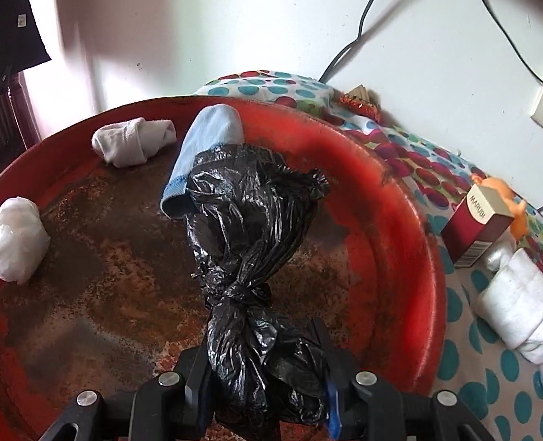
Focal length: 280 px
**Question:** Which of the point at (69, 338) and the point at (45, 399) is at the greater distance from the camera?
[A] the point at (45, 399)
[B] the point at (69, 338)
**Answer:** [B]

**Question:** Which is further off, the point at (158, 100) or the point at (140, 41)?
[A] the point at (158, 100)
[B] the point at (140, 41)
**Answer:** [B]

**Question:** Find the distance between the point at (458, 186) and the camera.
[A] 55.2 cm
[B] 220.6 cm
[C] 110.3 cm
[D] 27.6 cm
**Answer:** [D]

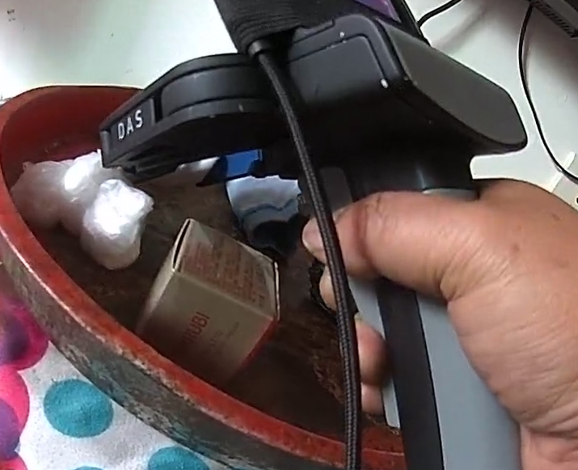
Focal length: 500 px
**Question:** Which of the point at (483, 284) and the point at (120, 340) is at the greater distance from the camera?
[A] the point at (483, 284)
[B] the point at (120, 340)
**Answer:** [B]

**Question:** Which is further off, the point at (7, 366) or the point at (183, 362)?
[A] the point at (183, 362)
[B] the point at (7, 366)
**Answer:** [A]

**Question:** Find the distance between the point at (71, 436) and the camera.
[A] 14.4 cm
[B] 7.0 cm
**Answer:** [A]

